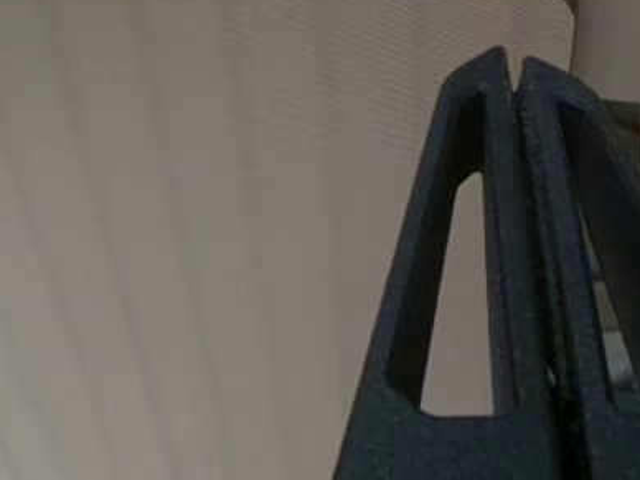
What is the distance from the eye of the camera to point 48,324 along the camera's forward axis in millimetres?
693

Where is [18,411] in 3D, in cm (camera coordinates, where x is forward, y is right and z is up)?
(77.9, -20.5, -11.5)

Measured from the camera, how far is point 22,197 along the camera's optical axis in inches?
23.97

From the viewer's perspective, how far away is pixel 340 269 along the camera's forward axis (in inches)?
23.66

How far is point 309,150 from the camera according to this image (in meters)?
0.538

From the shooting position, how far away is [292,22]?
0.481 m

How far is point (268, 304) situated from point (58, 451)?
10.30 inches

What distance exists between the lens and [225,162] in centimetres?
55.7

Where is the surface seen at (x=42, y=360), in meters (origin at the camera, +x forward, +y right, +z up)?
(0.727, -0.177, -0.075)

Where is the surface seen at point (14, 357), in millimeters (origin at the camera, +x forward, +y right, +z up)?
(730, -196, -73)

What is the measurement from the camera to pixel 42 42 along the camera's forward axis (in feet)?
1.708

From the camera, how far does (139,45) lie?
0.509 metres

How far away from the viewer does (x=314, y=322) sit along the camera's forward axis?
2.103 ft

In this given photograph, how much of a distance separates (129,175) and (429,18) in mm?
196
